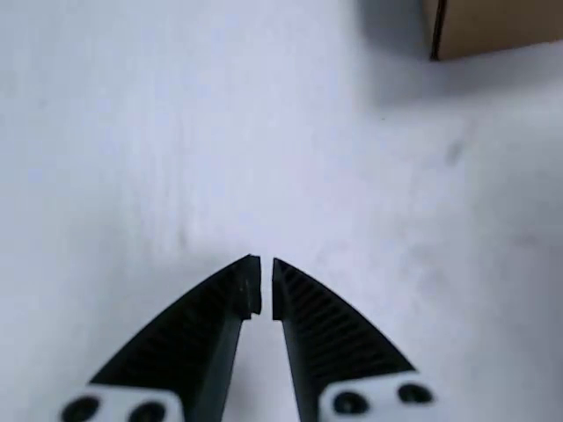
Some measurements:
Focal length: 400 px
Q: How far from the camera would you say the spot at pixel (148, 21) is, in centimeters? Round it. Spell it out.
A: twenty-four centimetres
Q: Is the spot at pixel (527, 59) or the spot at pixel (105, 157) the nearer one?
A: the spot at pixel (527, 59)
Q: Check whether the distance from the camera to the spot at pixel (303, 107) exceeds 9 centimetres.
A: yes
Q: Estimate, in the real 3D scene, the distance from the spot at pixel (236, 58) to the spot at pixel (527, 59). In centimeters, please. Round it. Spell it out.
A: fourteen centimetres
